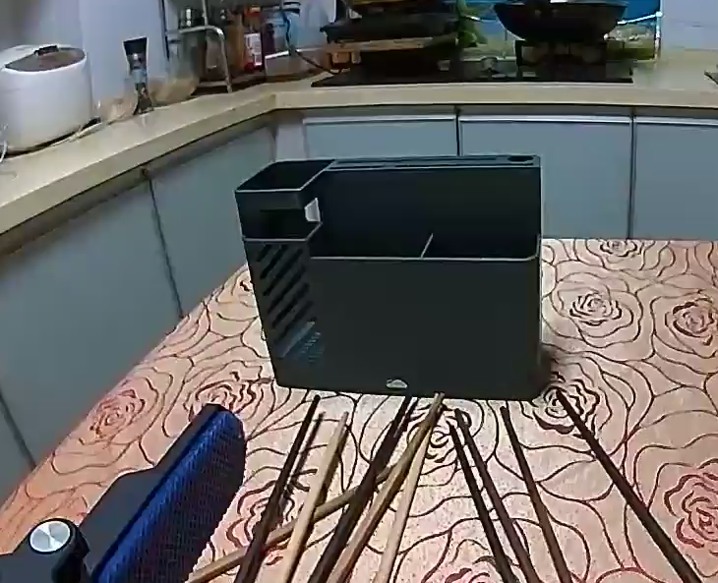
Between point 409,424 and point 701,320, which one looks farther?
point 701,320

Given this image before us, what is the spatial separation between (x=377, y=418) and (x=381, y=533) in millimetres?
110

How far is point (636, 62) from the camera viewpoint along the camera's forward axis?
135.7cm

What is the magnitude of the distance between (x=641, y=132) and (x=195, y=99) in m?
1.075

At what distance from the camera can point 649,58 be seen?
56.18 inches

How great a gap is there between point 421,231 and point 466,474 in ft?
0.570

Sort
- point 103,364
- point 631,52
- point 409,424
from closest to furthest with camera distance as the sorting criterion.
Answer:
point 409,424 → point 103,364 → point 631,52

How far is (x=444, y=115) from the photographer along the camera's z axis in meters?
1.219

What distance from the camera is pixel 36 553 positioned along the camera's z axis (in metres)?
0.073

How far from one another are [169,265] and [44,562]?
1.073 metres

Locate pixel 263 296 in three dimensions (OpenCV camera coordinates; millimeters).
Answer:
(-72, 4, 450)

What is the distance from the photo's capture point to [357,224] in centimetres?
44.5

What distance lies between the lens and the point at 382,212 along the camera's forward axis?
1.426ft

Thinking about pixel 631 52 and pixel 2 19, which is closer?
pixel 2 19

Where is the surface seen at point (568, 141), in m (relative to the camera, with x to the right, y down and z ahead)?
(0.417, -0.303, 1.140)

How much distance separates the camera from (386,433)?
1.364 feet

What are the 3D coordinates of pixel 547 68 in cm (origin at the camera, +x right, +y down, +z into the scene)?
(42.7, -52.1, 129.4)

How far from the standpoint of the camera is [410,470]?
0.374 meters

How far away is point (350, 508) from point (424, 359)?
130 mm

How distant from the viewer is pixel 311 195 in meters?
0.417

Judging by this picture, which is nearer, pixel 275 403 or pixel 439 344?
pixel 439 344

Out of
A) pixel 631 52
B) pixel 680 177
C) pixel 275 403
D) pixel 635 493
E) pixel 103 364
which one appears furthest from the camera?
pixel 631 52

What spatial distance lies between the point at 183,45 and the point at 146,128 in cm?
51.7
